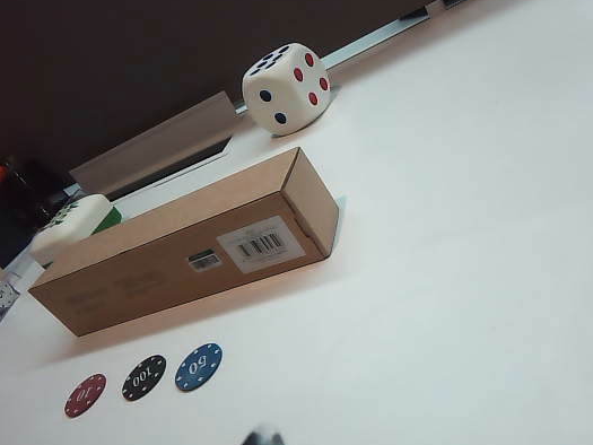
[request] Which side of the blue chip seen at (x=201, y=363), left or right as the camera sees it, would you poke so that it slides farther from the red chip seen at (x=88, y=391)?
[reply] left
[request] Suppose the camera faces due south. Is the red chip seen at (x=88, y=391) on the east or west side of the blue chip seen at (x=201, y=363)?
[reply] east
